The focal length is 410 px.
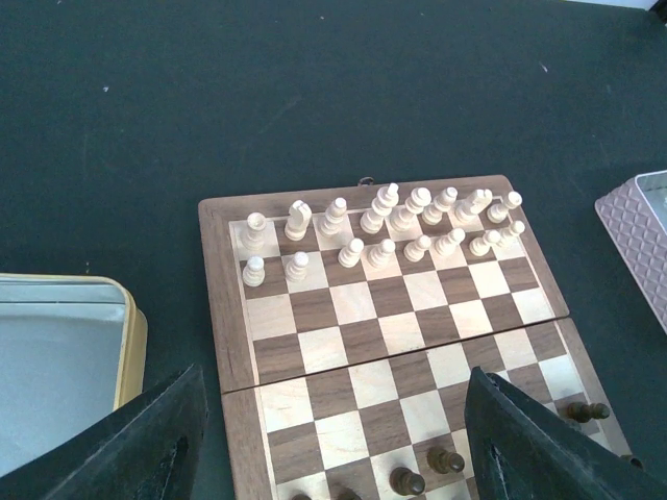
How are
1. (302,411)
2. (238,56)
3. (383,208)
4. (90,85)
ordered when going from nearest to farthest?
(302,411) → (383,208) → (90,85) → (238,56)

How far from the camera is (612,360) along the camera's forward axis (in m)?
0.369

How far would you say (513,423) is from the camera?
7.1 centimetres

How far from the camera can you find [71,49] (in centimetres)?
36.7

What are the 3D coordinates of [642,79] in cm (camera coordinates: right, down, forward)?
(44.5, -25.1, 58.5)

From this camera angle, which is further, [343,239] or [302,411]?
[343,239]

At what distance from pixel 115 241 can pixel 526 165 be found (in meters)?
0.413

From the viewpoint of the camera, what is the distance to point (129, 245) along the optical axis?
0.306 meters

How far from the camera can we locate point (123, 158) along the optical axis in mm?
335

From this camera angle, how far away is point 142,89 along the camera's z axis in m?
0.367

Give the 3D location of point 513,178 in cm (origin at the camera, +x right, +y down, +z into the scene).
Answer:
(19.0, -7.9, 43.4)

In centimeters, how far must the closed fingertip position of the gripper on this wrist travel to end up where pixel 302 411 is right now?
18.3

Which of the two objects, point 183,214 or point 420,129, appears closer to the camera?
point 183,214

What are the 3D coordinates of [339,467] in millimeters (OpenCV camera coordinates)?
(3, 135, 255)

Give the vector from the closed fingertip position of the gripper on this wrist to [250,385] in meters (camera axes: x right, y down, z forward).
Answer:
(-0.055, 0.053, 0.166)

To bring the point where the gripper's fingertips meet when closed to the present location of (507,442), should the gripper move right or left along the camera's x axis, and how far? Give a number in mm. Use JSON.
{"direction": "right", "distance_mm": 31}

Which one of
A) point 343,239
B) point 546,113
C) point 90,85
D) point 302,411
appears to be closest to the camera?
point 302,411

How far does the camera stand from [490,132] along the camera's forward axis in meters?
0.455

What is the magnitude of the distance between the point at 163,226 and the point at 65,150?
4.07 inches

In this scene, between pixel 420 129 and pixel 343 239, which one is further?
pixel 420 129

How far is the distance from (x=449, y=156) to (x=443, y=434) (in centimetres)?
27.1

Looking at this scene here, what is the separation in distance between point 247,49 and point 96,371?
1.091 ft

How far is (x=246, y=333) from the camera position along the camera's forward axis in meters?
0.275

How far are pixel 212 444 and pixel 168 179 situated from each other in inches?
8.14

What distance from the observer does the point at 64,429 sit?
0.249 m

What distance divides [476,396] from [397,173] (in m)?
0.329

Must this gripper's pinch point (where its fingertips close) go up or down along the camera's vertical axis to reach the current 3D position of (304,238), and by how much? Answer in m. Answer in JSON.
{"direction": "up", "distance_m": 0.044}
